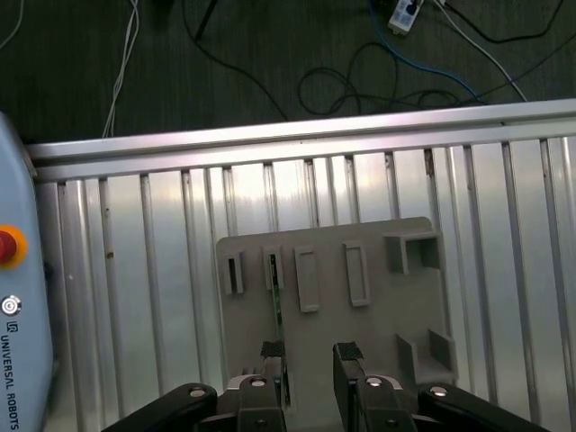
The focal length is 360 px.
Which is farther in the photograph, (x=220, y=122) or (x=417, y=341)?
(x=220, y=122)

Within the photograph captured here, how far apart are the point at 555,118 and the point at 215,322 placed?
1.310 feet

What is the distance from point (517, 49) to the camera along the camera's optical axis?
4.033ft

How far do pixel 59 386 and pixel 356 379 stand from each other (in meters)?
0.338

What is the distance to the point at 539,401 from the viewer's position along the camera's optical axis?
34.6 centimetres

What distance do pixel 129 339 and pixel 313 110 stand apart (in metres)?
1.010

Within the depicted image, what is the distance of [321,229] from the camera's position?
338mm

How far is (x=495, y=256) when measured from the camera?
351mm

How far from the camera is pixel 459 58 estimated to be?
121.7 cm

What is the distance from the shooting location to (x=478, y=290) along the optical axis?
35.1 cm

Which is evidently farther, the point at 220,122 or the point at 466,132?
the point at 220,122

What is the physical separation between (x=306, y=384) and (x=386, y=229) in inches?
6.49

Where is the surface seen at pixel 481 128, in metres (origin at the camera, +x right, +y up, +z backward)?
(0.199, 0.095, -0.360)

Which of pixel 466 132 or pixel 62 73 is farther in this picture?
pixel 62 73

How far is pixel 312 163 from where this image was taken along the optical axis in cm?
35.1

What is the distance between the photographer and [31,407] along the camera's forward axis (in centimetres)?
29.7

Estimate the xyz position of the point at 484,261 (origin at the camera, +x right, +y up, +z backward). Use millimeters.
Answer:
(196, -40, -350)

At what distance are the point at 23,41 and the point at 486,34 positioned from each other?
1.572 metres

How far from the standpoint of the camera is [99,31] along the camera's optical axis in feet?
3.874

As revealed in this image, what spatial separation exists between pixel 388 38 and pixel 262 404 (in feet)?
4.424

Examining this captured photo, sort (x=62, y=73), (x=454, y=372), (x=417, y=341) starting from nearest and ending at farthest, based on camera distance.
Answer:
(x=454, y=372)
(x=417, y=341)
(x=62, y=73)

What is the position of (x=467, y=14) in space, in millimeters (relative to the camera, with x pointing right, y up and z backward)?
(628, 717, -1223)

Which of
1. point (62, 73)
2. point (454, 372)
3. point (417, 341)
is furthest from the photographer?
point (62, 73)
